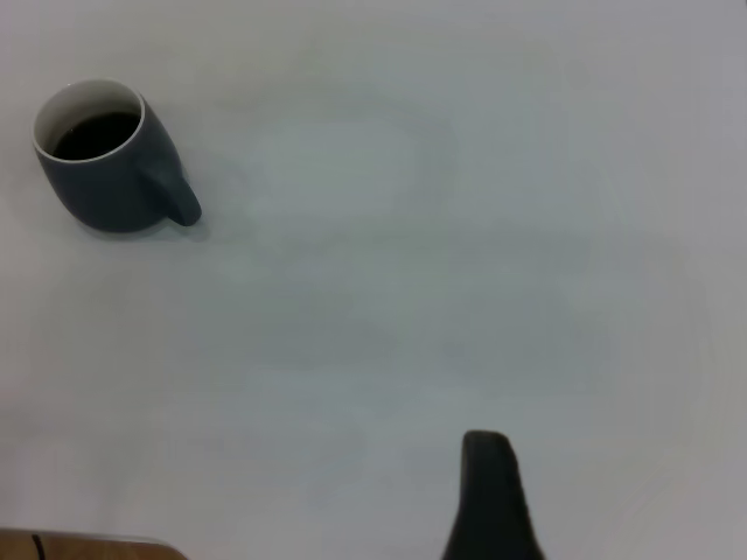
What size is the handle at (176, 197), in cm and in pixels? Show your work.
Real size ≈ 5.6 cm
Edges: (154, 161), (193, 224)
Apparent size = √((193 − 154)² + (224 − 161)²) = 74 px
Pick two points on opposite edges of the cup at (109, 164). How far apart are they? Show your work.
Real size ≈ 9.0 cm
Edges: (56, 192), (169, 135)
Apparent size = √((169 − 56)² + (192 − 135)²) = 127 px
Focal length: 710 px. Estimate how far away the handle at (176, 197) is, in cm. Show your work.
Distance from the camera = focal length × real size / apparent size = 710 × 5.6 / 74 = 53.7 cm
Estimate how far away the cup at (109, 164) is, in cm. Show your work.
Distance from the camera = focal length × real size / apparent size = 710 × 9.0 / 127 = 50.3 cm
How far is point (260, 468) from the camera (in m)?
0.465
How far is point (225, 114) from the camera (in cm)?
61.2
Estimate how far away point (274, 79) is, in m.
0.631
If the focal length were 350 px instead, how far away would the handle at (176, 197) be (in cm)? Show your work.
Distance from the camera = focal length × real size / apparent size = 350 × 5.6 / 74 = 26.5 cm
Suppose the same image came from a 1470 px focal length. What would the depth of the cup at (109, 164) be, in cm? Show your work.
Distance from the camera = focal length × real size / apparent size = 1470 × 9.0 / 127 = 104.2 cm
